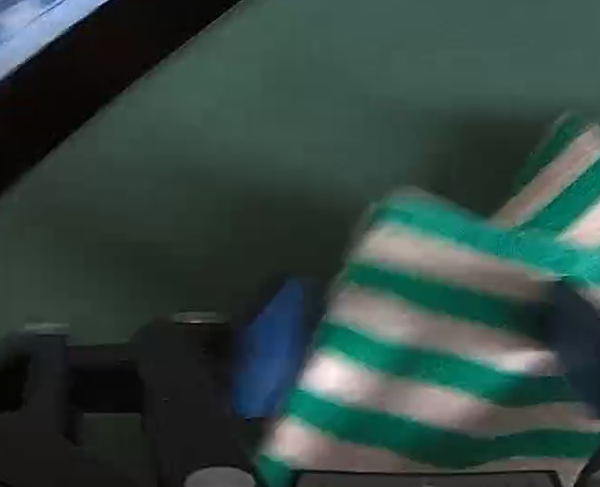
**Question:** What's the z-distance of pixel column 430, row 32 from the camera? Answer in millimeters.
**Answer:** 239 mm

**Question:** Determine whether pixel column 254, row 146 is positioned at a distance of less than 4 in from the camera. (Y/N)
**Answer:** N

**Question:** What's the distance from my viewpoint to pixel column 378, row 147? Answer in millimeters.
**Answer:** 211 mm

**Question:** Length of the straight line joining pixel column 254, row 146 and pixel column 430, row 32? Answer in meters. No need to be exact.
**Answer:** 0.08 m

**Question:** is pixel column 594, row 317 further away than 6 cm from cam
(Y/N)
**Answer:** Y

